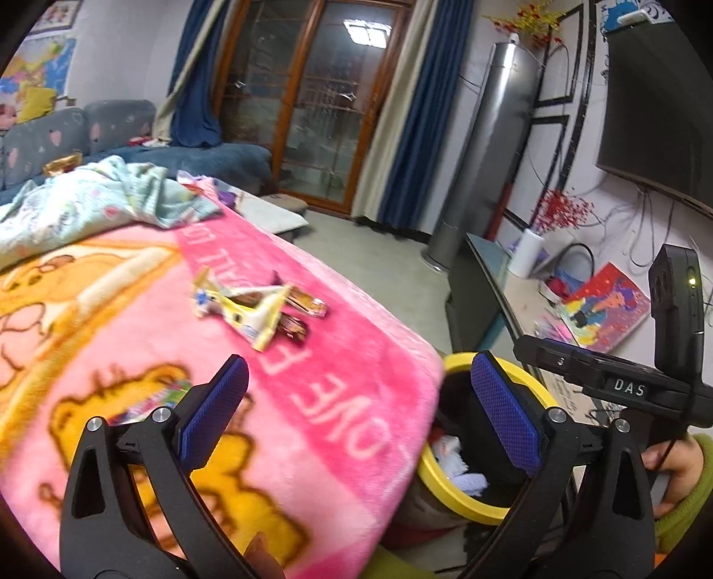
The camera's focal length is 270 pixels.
What's farther from the viewpoint: pixel (339,93) or the fluffy pink blanket located at (356,356)?
It's pixel (339,93).
how far is the fluffy pink blanket located at (356,356) from the crumpled yellow-and-brown snack wrappers located at (256,312) in real life
~11.0 cm
Please verify whether the lens is less than 40 cm from the crumpled yellow-and-brown snack wrappers located at (256,312). True or false?
true
Looking at this photo, what's the depth of pixel (211,101)?
Close to 194.1 cm.
Does pixel (433,412) sit beyond the 40 cm mark from the camera? True or false?
false
From this vantage point, how far off is pixel (232,441)?
It's about 16.4 cm away.
What depth would a depth sensor at the camera report for pixel (360,266)?
Pixel (360,266) sits about 168.4 cm away.
Give me the direct distance from pixel (211,101) to pixel (191,132).
Close to 43.5 cm.
